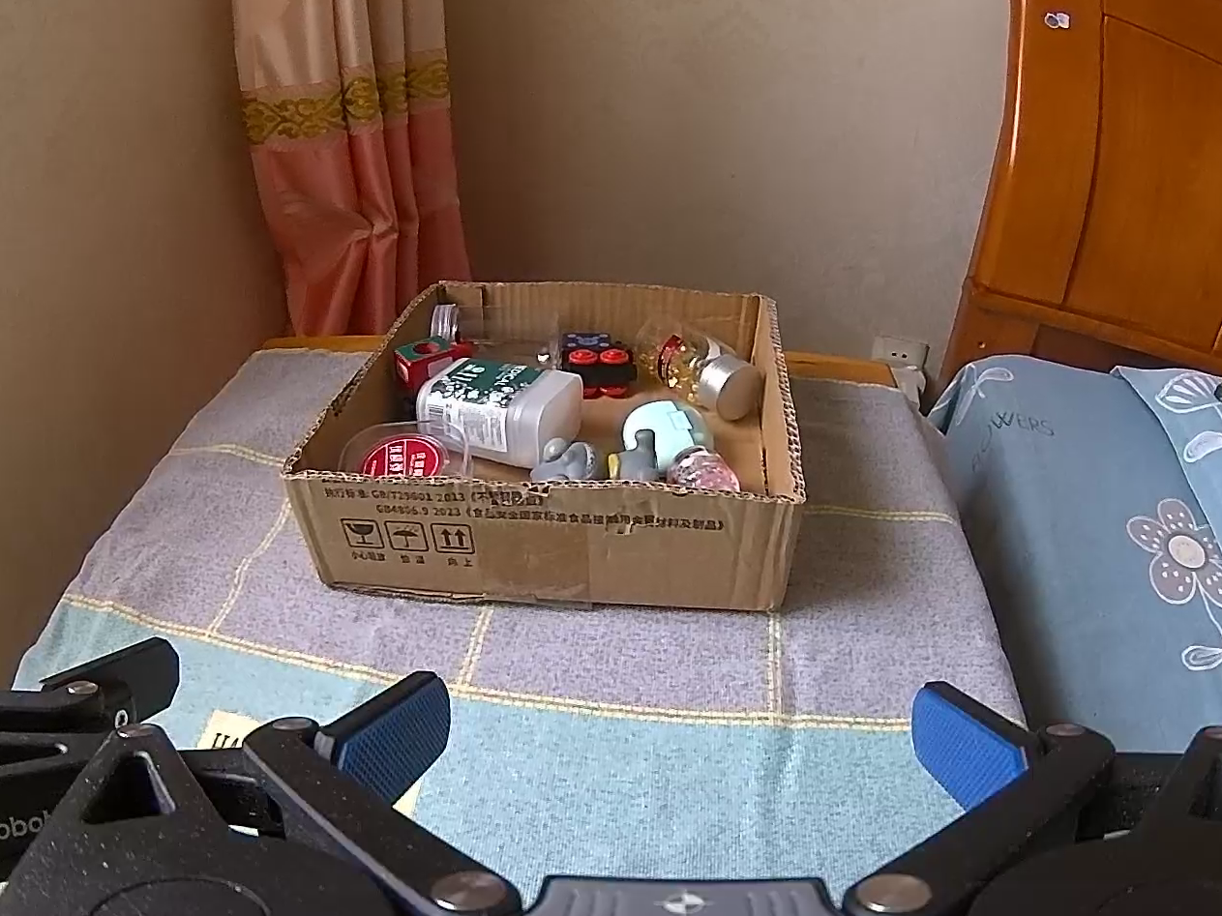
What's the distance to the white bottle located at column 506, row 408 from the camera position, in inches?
Around 15.3 inches.
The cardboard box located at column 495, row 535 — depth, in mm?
Around 334 millimetres.
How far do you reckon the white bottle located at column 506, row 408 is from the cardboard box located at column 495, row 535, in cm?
Around 8.8 centimetres.
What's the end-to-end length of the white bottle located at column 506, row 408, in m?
Around 0.098 metres.
